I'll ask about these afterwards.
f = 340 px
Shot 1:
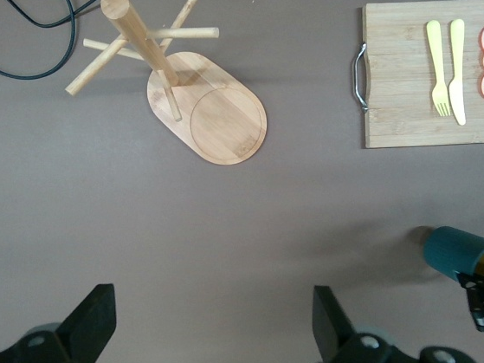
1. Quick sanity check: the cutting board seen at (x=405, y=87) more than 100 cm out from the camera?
No
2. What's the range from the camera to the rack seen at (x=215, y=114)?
About 56.2 cm
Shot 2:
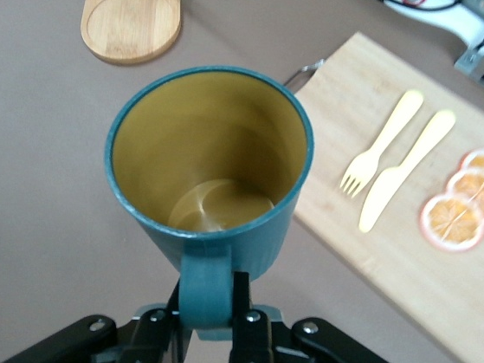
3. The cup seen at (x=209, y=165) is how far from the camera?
About 19.6 cm
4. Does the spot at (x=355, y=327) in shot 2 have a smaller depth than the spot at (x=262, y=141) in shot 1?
Yes
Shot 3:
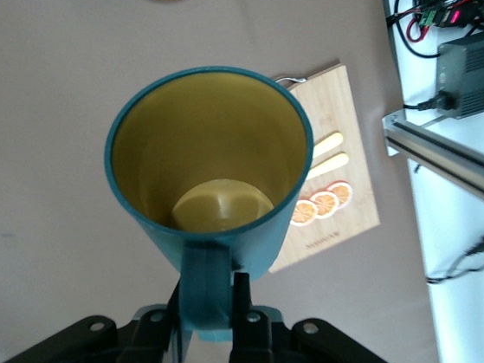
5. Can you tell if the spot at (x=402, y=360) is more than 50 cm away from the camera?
Yes
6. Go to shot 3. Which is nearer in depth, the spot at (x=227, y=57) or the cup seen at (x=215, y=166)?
The cup seen at (x=215, y=166)
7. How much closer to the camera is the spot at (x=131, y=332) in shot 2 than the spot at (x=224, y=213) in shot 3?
9.5 cm
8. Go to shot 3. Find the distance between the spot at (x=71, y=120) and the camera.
About 47.7 cm
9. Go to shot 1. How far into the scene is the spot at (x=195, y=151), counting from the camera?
About 56.5 cm
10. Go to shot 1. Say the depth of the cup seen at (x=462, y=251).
About 50.6 cm
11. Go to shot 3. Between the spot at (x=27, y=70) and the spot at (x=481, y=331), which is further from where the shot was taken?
The spot at (x=481, y=331)
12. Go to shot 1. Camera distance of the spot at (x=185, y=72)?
About 55.5 cm
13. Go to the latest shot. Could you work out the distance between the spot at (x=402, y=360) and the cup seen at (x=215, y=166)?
About 100.3 cm
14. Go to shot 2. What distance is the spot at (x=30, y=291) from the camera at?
About 33.7 cm
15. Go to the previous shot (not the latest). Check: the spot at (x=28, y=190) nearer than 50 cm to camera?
Yes
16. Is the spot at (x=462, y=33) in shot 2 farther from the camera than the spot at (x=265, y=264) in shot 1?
No
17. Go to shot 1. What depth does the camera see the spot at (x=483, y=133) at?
About 58.1 cm
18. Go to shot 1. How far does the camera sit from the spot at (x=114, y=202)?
About 57.5 cm
